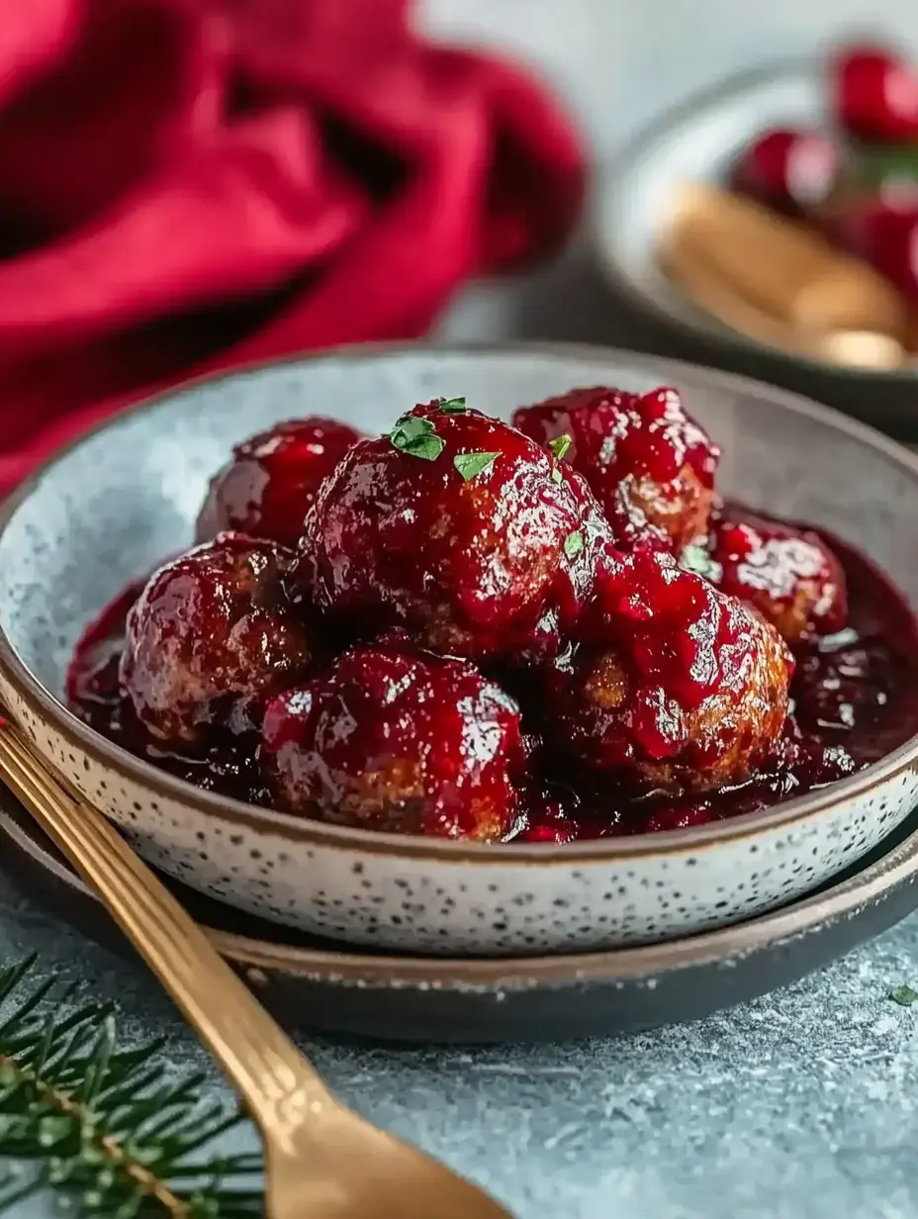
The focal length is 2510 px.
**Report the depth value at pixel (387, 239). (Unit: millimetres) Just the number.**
510

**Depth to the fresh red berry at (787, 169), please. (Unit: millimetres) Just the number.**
565

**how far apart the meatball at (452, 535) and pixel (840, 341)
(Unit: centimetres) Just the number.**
19

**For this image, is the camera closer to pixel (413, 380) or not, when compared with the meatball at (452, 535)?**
no

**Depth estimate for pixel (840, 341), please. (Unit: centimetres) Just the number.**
51

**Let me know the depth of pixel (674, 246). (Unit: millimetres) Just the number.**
549

